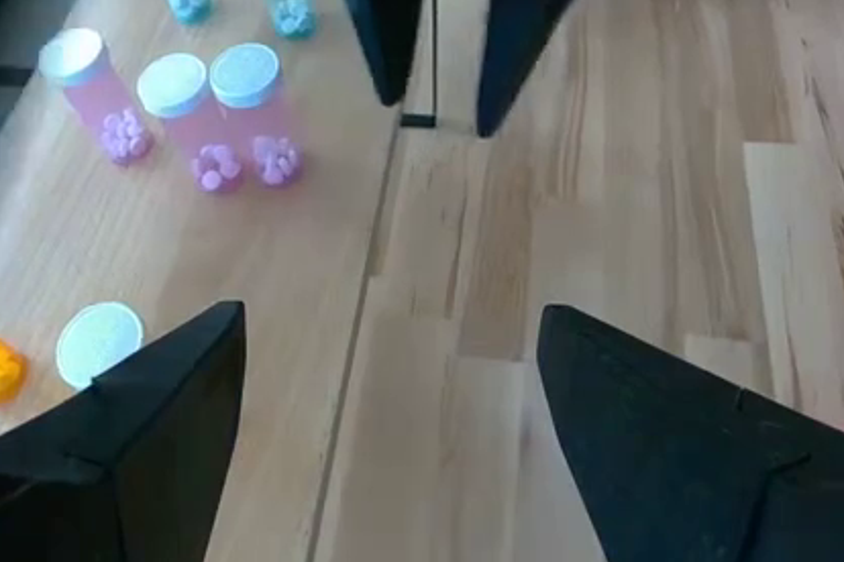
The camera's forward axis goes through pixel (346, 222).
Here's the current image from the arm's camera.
Tell me where the pink bottle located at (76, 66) is, measured from the fingertips: x, y, z in cm, camera axes x right, y down, z forward. [-11.6, -8.1, 15.1]
